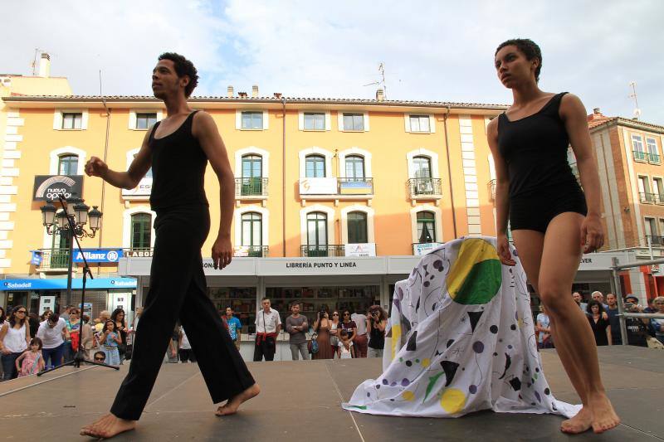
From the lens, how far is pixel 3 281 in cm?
1970

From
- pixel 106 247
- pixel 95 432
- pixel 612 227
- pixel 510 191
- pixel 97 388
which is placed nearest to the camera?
pixel 95 432

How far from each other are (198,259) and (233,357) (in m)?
0.58

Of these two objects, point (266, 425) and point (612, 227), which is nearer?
point (266, 425)

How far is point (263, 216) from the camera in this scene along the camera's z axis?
73.3ft

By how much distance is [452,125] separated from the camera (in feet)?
80.1

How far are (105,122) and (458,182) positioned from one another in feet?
56.3

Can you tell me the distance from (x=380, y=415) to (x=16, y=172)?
960 inches

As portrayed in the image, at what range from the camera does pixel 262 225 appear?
73.3 ft

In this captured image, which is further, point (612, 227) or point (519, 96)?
point (612, 227)

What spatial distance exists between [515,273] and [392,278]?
1623 centimetres

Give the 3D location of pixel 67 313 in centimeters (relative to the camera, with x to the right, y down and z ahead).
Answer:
(-600, 211, 1090)

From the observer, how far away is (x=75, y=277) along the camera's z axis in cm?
2012

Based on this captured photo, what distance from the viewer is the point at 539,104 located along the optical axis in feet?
8.38

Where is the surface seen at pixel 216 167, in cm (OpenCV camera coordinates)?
(-65, -30, 269)

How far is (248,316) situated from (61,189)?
10759mm

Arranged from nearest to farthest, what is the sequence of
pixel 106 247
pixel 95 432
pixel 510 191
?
pixel 95 432 < pixel 510 191 < pixel 106 247

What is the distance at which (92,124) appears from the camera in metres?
22.4

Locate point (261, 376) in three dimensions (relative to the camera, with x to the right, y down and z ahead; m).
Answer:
(-0.64, 1.43, 4.40)

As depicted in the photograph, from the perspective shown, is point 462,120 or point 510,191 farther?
point 462,120

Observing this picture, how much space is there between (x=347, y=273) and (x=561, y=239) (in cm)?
1554

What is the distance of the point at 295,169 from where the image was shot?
23.1 m

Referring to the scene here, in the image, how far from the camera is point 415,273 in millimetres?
3113
